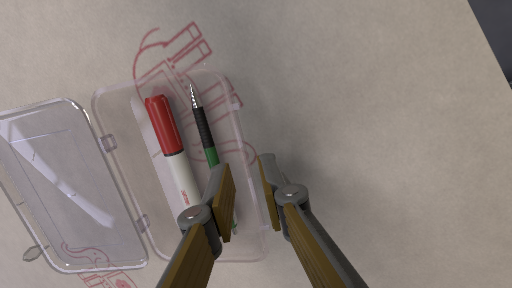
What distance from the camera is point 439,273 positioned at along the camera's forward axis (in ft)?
0.70

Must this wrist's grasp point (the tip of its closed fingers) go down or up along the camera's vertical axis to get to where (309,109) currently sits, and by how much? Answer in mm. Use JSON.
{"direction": "up", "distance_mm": 53}

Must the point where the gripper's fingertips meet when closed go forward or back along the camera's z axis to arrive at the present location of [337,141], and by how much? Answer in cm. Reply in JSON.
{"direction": "forward", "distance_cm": 2.2}

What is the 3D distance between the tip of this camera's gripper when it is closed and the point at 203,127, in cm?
6.2

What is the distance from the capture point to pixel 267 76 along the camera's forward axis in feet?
0.61

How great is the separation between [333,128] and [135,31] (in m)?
0.17

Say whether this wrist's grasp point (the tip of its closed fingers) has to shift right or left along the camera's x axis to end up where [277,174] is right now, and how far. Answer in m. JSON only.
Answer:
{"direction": "right", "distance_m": 0.019}

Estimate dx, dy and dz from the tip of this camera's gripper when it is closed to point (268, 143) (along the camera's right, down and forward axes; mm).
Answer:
(17, -28, 35)

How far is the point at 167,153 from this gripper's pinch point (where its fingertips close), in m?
0.08

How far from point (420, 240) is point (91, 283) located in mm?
392

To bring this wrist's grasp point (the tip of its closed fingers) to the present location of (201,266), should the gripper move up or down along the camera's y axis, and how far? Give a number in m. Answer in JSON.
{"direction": "down", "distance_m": 0.026}

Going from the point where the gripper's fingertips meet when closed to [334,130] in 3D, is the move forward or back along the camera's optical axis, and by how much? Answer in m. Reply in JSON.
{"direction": "forward", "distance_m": 0.019}

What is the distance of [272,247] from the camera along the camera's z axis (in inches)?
9.58

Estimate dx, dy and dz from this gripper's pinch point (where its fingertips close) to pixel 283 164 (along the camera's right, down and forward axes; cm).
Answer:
(2.9, -1.0, 3.9)

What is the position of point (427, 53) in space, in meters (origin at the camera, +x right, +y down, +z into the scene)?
(0.109, -0.057, 0.159)

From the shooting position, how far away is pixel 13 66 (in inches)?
9.28

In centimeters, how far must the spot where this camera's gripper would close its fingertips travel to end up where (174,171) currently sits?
7.6

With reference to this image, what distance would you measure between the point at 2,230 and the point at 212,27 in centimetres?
40.0

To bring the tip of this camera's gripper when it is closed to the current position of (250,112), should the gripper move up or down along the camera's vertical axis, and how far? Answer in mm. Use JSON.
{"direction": "up", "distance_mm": 52}

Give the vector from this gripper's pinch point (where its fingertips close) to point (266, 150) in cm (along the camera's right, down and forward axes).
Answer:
(1.5, -2.2, 3.8)
